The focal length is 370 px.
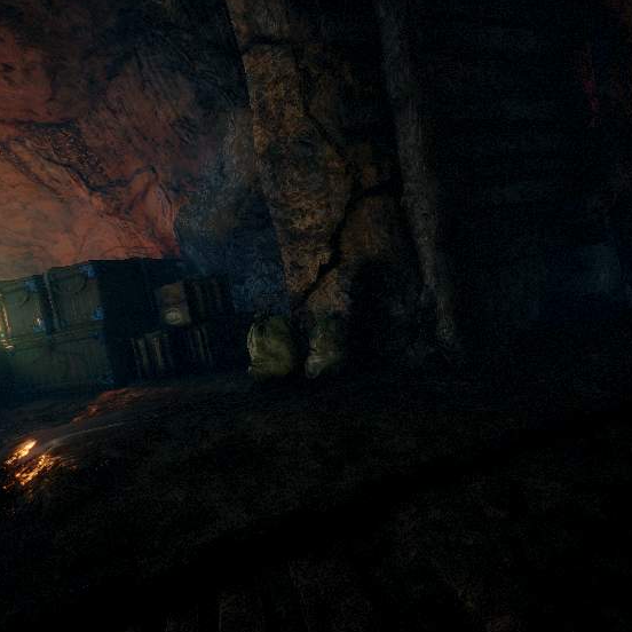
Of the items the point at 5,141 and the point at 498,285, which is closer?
the point at 498,285

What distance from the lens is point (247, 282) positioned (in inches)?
275

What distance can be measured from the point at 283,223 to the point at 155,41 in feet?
13.3

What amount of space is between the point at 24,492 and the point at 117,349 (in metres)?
3.26

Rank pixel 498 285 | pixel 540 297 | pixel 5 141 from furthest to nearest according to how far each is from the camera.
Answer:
1. pixel 5 141
2. pixel 540 297
3. pixel 498 285

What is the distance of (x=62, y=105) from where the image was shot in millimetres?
6172

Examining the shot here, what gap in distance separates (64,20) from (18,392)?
17.7 ft

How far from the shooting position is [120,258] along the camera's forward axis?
8858mm

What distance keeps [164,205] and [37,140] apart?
2.61 metres

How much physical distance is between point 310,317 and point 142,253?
22.2 ft

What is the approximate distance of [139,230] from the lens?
8226 mm

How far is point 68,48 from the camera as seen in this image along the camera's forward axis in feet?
17.2

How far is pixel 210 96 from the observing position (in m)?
5.76

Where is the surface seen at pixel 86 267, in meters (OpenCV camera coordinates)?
(-3.16, -0.68, 4.96)

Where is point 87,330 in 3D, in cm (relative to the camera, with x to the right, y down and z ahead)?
(-318, 19, 505)

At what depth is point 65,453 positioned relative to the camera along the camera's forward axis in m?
2.50

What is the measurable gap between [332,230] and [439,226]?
0.93 m

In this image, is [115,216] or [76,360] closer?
[76,360]

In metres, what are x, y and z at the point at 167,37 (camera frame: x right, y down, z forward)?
(-2.07, -3.91, 4.91)

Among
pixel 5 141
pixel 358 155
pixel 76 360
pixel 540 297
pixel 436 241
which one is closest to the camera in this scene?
pixel 436 241

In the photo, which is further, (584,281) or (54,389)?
(54,389)

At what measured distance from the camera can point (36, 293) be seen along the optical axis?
5276 mm

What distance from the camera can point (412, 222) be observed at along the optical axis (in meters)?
2.99
